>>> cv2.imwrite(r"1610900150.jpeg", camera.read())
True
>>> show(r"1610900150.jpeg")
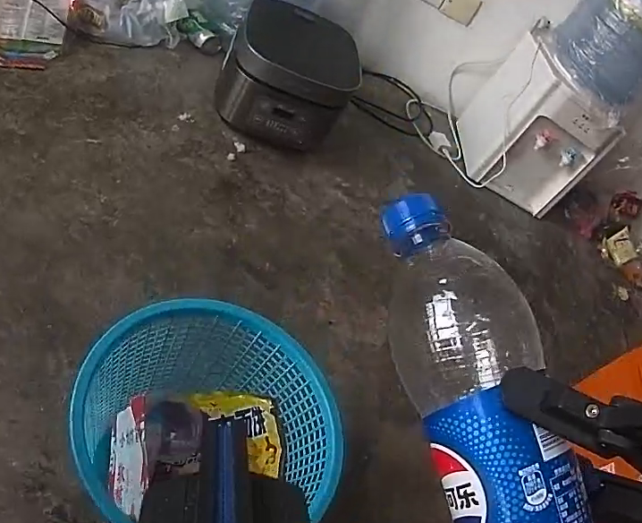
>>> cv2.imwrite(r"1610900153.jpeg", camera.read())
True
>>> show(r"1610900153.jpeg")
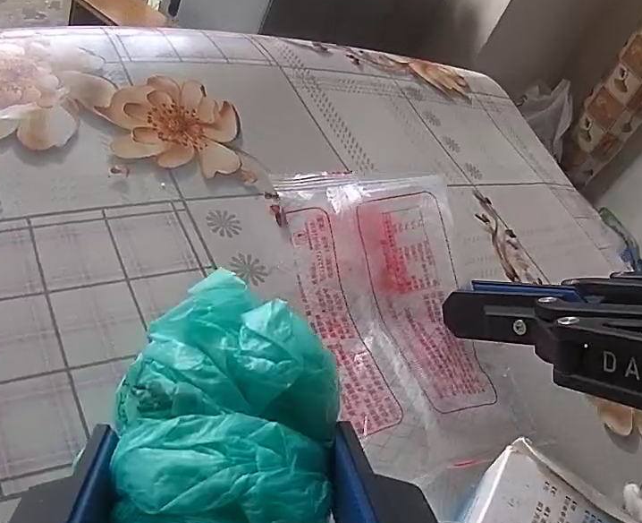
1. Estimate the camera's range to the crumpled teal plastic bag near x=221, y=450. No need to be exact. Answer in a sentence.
The distance between the camera and the crumpled teal plastic bag near x=221, y=450 comes out to 9 centimeters.
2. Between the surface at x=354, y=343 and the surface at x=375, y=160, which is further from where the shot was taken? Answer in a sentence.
Comparing the surface at x=375, y=160 with the surface at x=354, y=343, the object at greater depth is the surface at x=375, y=160.
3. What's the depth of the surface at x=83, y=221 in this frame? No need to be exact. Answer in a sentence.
Measured from the camera, the surface at x=83, y=221 is 19 centimeters away.
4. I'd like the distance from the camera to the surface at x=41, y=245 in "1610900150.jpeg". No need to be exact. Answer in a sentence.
The distance between the lens and the surface at x=41, y=245 in "1610900150.jpeg" is 70 centimeters.
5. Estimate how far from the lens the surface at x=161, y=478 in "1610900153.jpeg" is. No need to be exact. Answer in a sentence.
In camera coordinates, the surface at x=161, y=478 in "1610900153.jpeg" has a depth of 9 centimeters.
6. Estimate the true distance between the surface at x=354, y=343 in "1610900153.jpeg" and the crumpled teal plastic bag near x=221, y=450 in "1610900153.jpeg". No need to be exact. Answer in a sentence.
The 3D distance between the surface at x=354, y=343 in "1610900153.jpeg" and the crumpled teal plastic bag near x=221, y=450 in "1610900153.jpeg" comes to 12 centimeters.
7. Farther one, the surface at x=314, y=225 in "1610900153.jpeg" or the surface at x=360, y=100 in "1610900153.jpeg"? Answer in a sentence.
For the surface at x=314, y=225 in "1610900153.jpeg" versus the surface at x=360, y=100 in "1610900153.jpeg", the deeper object is the surface at x=360, y=100 in "1610900153.jpeg".
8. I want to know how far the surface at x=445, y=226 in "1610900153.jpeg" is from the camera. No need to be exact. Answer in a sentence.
The surface at x=445, y=226 in "1610900153.jpeg" appears at a camera distance of 23 centimeters.
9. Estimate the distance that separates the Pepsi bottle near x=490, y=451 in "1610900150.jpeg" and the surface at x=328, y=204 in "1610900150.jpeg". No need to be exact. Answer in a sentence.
A string stretched from the Pepsi bottle near x=490, y=451 in "1610900150.jpeg" to the surface at x=328, y=204 in "1610900150.jpeg" would measure 85 centimeters.
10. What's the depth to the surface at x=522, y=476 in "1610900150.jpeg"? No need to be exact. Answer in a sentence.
The depth of the surface at x=522, y=476 in "1610900150.jpeg" is 19 centimeters.
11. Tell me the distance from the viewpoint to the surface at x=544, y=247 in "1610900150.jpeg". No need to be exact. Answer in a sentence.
In camera coordinates, the surface at x=544, y=247 in "1610900150.jpeg" has a depth of 135 centimeters.
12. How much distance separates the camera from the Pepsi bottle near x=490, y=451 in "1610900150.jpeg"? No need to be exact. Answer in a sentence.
In camera coordinates, the Pepsi bottle near x=490, y=451 in "1610900150.jpeg" has a depth of 20 centimeters.
